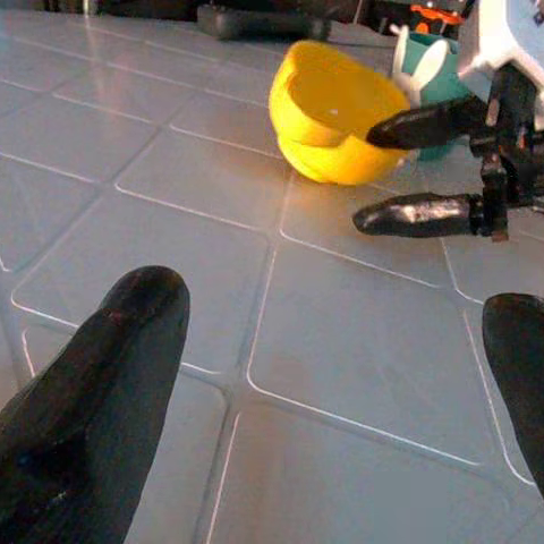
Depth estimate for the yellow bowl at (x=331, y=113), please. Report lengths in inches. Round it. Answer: 13
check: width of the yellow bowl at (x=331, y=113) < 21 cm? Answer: yes
